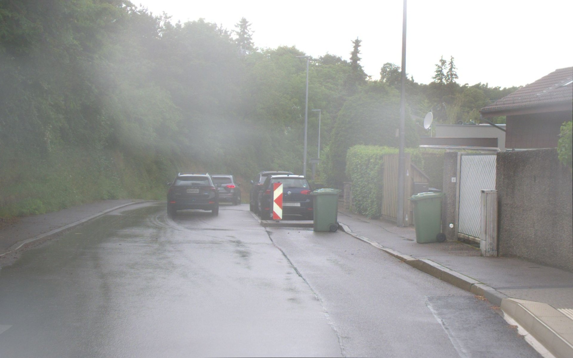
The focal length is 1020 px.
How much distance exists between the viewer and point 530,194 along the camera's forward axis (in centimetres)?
1657

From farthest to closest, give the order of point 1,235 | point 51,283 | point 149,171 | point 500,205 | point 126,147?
point 149,171
point 126,147
point 500,205
point 51,283
point 1,235

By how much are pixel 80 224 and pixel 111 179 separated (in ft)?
71.2

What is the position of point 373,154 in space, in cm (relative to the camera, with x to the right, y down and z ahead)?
(275, -64, 3173)

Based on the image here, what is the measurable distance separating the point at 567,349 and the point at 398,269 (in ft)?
26.6

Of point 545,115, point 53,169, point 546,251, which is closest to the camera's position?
point 546,251

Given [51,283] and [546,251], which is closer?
[51,283]

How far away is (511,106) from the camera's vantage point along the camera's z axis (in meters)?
41.3

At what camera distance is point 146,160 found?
67.7m

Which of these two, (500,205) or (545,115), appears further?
(545,115)

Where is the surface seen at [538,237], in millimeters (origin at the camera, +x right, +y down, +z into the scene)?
(3970, 967, 15971)

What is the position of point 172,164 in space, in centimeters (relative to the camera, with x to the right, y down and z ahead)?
(-842, -81, 7704)

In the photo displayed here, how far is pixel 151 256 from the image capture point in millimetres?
17768

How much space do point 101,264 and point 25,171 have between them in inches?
604

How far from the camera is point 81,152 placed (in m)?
42.4

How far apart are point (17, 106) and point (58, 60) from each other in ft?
14.7

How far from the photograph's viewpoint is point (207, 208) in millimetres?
28049

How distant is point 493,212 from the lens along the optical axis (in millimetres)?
17707

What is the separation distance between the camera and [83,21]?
23.6 m

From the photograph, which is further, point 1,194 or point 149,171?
point 149,171

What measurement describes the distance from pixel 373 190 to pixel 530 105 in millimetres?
10894

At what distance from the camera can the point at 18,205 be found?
2861 cm

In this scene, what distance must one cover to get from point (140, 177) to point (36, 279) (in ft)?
155
